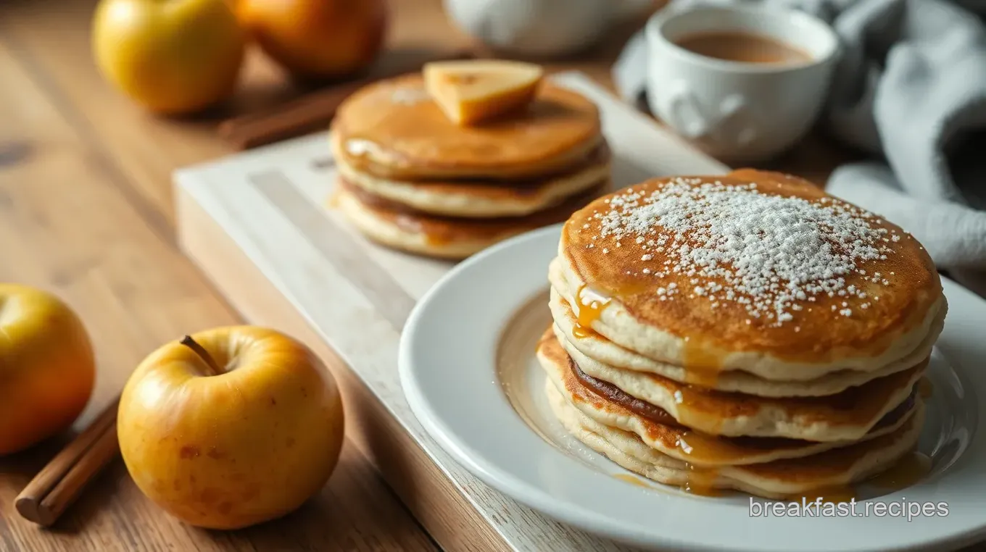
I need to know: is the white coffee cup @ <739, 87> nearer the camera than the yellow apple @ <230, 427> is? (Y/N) N
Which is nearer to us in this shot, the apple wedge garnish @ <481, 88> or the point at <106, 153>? The apple wedge garnish @ <481, 88>.
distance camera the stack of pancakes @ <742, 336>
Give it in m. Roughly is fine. The camera is 0.46 m from the stack of pancakes @ <742, 336>.
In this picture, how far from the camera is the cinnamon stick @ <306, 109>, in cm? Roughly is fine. About 77 cm.
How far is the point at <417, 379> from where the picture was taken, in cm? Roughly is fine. About 51 cm from the camera.
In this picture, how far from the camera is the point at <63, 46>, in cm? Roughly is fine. 87 cm or so.
